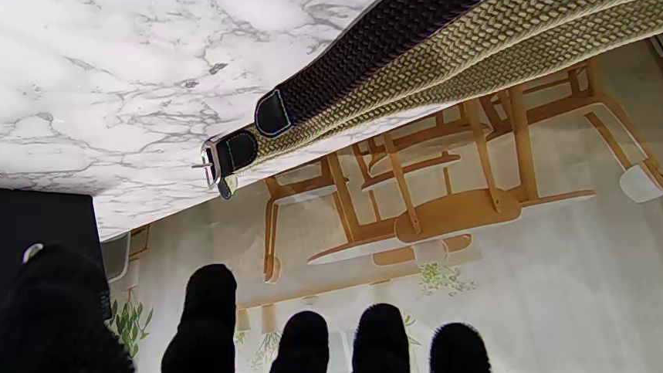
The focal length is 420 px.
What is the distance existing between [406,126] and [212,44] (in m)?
0.49

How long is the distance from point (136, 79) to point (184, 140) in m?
0.13

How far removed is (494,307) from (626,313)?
0.503 feet

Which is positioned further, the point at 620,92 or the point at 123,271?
the point at 123,271

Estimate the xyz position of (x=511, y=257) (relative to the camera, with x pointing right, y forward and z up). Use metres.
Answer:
(0.253, 0.631, -0.103)

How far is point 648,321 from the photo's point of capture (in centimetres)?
56.8

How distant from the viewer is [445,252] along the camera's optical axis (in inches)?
25.83

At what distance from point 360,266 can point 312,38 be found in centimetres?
47.7

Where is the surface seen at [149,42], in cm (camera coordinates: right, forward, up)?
(-10.0, 22.8, 7.9)

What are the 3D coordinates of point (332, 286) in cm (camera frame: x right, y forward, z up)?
(-0.1, 69.6, -16.7)

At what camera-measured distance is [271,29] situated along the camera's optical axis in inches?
9.87

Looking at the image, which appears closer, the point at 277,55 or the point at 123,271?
the point at 277,55

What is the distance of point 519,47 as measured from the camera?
33.6 centimetres

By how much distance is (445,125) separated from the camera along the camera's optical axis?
69.0 centimetres

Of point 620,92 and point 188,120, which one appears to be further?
point 620,92

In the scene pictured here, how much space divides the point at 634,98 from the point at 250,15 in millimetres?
615

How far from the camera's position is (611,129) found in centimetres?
63.9

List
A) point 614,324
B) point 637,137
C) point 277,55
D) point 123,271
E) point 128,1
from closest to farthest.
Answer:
point 128,1, point 277,55, point 614,324, point 637,137, point 123,271

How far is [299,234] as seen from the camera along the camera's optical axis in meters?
0.74

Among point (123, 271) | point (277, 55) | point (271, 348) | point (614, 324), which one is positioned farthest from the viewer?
point (123, 271)

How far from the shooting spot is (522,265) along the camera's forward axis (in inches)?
24.56

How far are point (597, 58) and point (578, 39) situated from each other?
405 mm

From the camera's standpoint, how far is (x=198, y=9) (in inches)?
8.42
